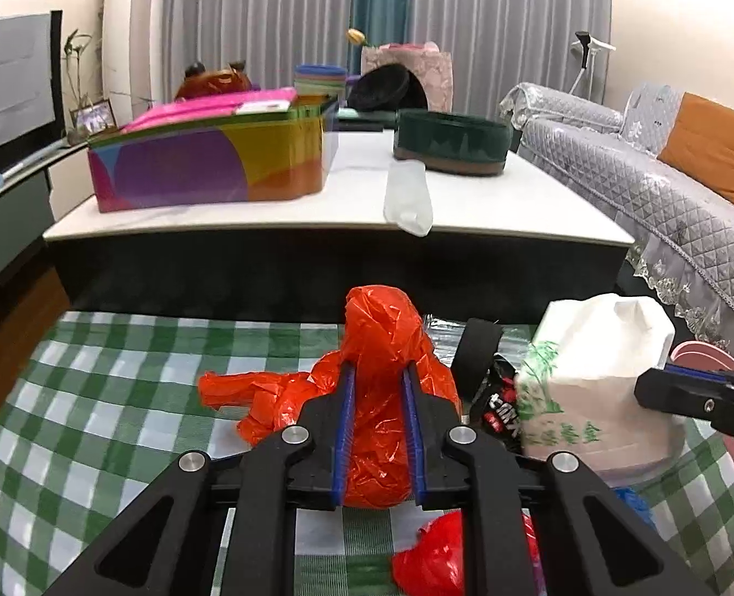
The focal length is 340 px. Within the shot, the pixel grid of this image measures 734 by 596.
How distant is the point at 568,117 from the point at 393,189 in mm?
1650

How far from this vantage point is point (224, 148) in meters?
0.229

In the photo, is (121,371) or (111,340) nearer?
(121,371)

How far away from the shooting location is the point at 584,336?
161mm

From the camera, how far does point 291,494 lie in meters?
0.065

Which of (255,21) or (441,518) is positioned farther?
(255,21)

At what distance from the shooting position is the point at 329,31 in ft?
4.870

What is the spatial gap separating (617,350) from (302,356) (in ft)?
0.727

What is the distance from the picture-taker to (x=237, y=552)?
43 mm

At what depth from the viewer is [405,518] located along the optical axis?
0.165m

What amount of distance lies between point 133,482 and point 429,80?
0.828 metres

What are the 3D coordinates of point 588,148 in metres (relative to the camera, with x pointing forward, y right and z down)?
(0.896, 0.762, -0.511)

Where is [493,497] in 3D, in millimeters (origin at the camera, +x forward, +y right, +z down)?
(58, 26, 42)

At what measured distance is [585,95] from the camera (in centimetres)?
154.8

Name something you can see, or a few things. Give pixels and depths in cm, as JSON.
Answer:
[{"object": "crumpled orange-red plastic bag", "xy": [380, 367], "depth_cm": 11.1}]

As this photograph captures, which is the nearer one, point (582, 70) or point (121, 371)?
point (121, 371)

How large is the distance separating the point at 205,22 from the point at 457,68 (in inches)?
62.47

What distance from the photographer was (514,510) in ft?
0.175
